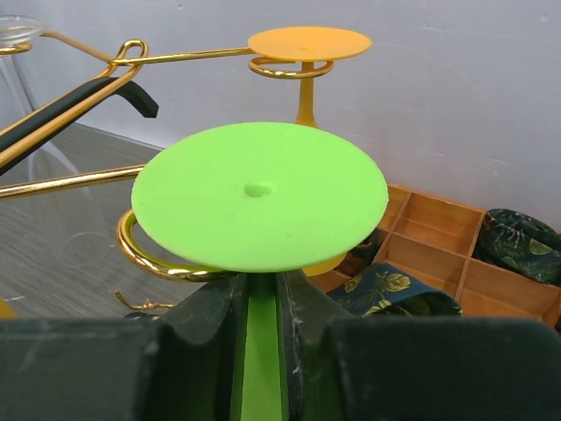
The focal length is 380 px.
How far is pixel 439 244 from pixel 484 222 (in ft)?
0.222

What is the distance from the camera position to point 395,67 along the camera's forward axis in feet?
1.391

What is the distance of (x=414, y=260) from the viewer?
42.7 centimetres

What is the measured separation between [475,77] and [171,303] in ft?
1.315

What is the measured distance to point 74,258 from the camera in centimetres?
47.2

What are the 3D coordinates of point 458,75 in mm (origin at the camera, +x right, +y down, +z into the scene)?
(184, -140, 398)

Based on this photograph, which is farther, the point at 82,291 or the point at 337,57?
the point at 82,291

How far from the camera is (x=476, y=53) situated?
37.9 centimetres

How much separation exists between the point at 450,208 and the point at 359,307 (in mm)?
213

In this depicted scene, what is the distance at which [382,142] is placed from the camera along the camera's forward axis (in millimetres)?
484

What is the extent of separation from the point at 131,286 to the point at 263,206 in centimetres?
38.3

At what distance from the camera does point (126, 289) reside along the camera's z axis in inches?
17.08

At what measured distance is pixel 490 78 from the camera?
15.20 inches

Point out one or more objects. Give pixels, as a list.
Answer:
- inverted green wine glass (260,194)
- wine glass rack (144,259)

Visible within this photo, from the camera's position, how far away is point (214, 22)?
50.1 centimetres

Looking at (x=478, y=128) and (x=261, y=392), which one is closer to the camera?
(x=261, y=392)

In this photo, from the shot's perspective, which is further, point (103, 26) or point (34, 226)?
point (103, 26)

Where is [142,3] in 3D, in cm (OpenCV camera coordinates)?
(-19.9, -29.9, 53.8)
